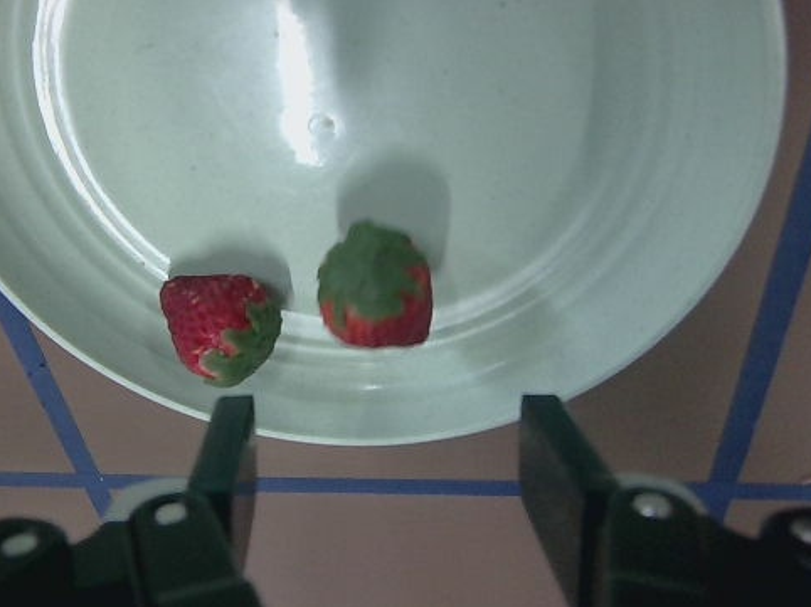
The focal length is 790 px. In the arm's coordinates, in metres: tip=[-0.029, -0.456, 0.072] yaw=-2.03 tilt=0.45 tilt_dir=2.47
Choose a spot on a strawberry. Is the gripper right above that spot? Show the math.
Strawberry: at (374, 274)
Going straight down, the gripper lands at: (401, 255)
Error right in the picture ~ -0.007 m
Error up in the picture ~ -0.002 m
Picture right, in the arm's axes = (cos(yaw), sin(yaw)) = (cos(-2.03), sin(-2.03)) = (-0.443, -0.896)
Picture up, in the arm's axes = (-sin(yaw), cos(yaw)) = (0.896, -0.443)
Move = error right * picture right + error up * picture up = -0.007 * (-0.443, -0.896) + (-0.002) * (0.896, -0.443) = (0.001, 0.007) m
New position = tip + move = (-0.029, -0.456) + (0.001, 0.007) = (-0.028, -0.449) m
Length of the move = sqrt(0.001**2 + 0.007**2) = 0.007 m
Lined up (within 0.02 m)? 0.007 < 0.02, so yes
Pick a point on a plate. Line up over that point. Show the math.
Plate: at (187, 54)
Going straight down, the gripper lands at: (401, 255)
Error right in the picture ~ -0.053 m
Error up in the picture ~ 0.050 m
Picture right, in the arm's axes = (cos(yaw), sin(yaw)) = (cos(-2.03), sin(-2.03)) = (-0.443, -0.896)
Picture up, in the arm's axes = (-sin(yaw), cos(yaw)) = (0.896, -0.443)
Move = error right * picture right + error up * picture up = -0.053 * (-0.443, -0.896) + 0.050 * (0.896, -0.443) = (0.068, 0.025) m
New position = tip + move = (-0.029, -0.456) + (0.068, 0.025) = (0.039, -0.431) m
Length of the move = sqrt(0.068**2 + 0.025**2) = 0.072 m
Lined up before moving (within 0.02 m)? 0.072 >= 0.02, so no
